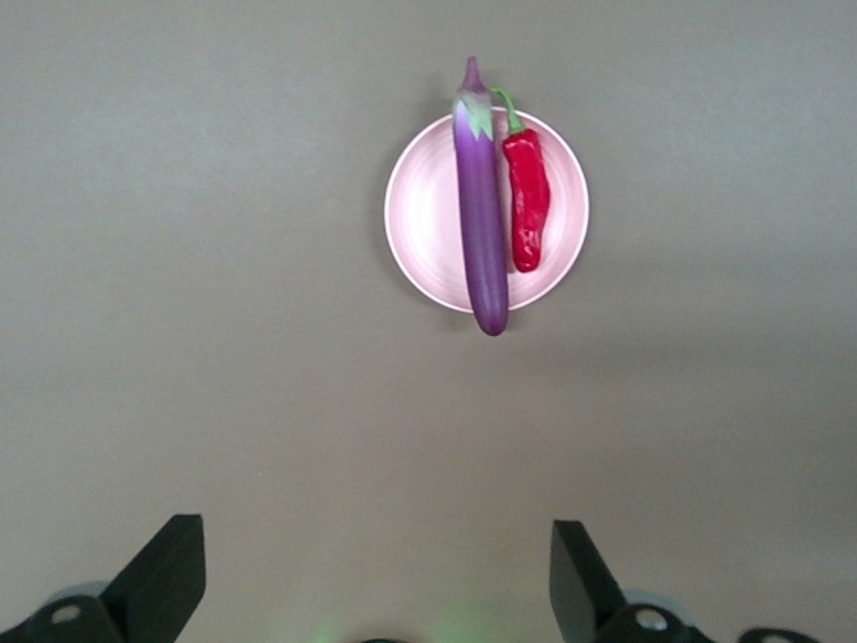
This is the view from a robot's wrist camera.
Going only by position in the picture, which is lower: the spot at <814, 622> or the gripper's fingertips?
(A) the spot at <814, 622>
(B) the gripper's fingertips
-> A
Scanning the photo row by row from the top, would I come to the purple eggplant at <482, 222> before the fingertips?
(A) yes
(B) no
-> A
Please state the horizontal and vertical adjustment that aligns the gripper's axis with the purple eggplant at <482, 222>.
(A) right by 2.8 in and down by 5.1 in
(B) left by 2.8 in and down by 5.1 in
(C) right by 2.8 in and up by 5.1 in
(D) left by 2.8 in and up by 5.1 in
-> C
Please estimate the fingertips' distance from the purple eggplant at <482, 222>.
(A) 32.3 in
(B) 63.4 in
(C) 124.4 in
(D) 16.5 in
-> D
